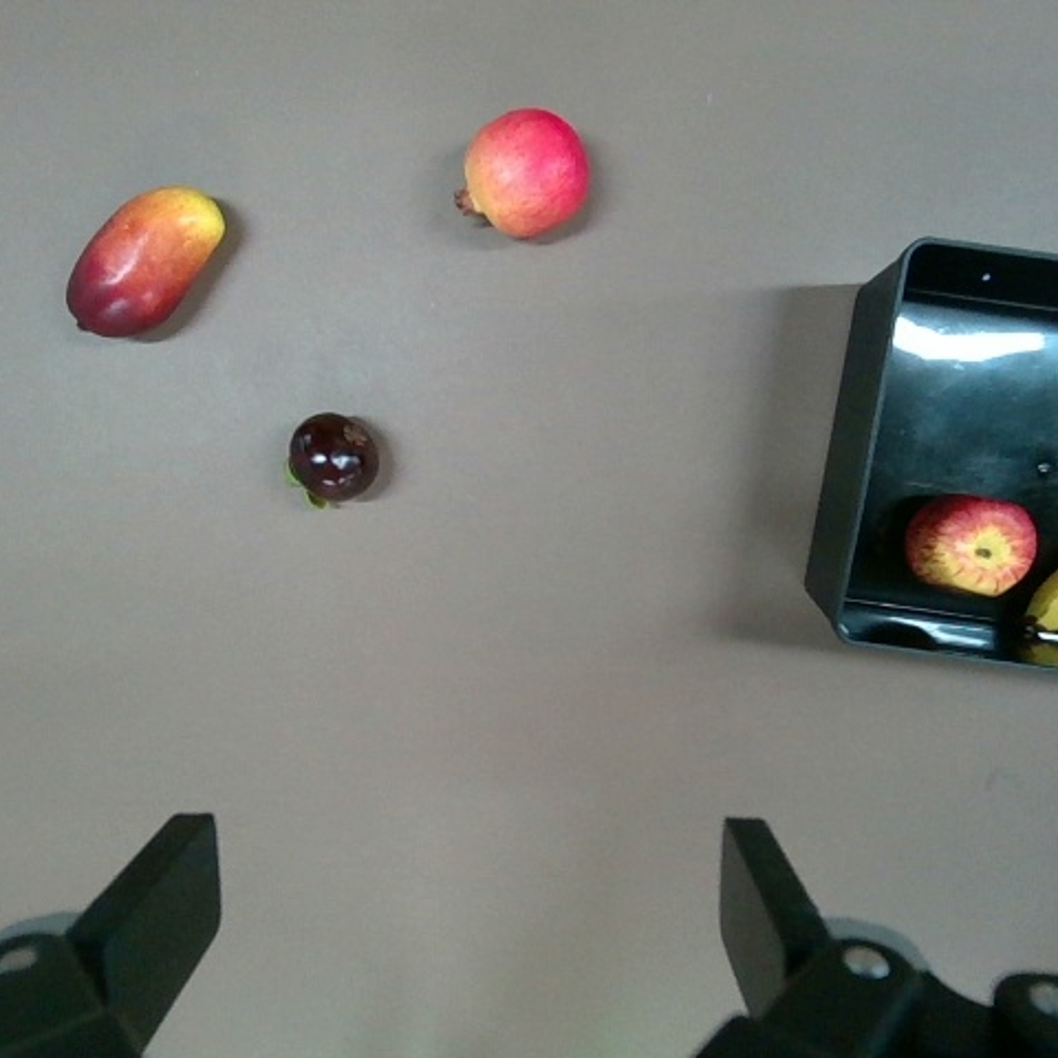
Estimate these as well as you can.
- What is the position of the apple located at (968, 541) expressed in the camera frame? Axes: x right, y down, z forward. Answer in mm.
= 285, 2, 543
